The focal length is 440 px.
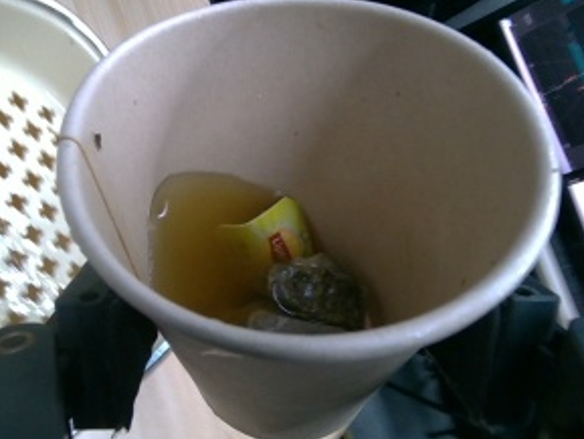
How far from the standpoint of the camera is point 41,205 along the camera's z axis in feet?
0.497

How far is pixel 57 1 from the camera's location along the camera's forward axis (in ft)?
1.020

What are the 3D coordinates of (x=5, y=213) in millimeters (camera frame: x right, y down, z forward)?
(-98, -2, 140)

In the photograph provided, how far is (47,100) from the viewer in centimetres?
16.4

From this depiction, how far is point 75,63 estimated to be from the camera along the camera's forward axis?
0.162 metres

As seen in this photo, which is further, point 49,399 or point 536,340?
point 536,340

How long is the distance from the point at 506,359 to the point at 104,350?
0.209ft

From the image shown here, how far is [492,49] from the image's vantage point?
172.5 centimetres

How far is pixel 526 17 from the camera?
163.2cm

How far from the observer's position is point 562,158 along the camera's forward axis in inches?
67.10

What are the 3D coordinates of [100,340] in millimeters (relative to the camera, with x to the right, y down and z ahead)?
(-29, 19, 65)

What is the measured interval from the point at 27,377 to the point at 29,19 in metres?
0.143

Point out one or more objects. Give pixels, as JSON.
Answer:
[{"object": "cup", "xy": [304, 209]}, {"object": "soaked teabag", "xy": [314, 290]}]

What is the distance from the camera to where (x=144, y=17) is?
0.385 m

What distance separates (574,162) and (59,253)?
1.902m

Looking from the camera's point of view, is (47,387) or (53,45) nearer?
(47,387)

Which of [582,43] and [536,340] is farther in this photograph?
[582,43]

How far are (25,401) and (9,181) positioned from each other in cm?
12.1
